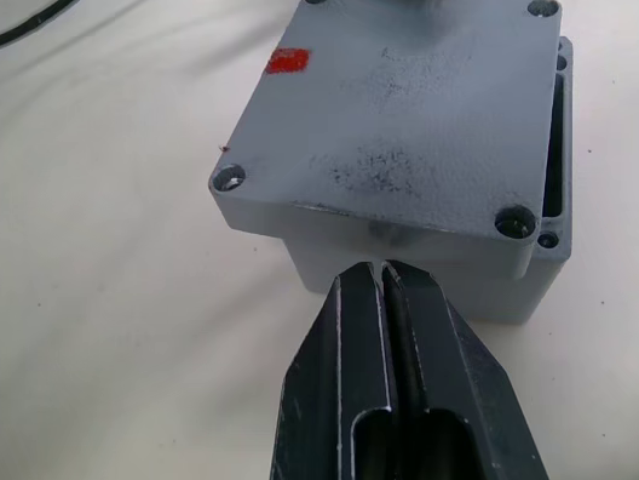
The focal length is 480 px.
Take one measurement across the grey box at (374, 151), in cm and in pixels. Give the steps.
Real span ≈ 8.6 cm
Edge pixels: (228, 144), (570, 162)
Span in pixels = sqrt((570 - 228)^2 + (162 - 144)^2) = 342 px
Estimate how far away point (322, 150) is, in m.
0.107
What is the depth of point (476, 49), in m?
0.118
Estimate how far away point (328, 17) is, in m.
0.133
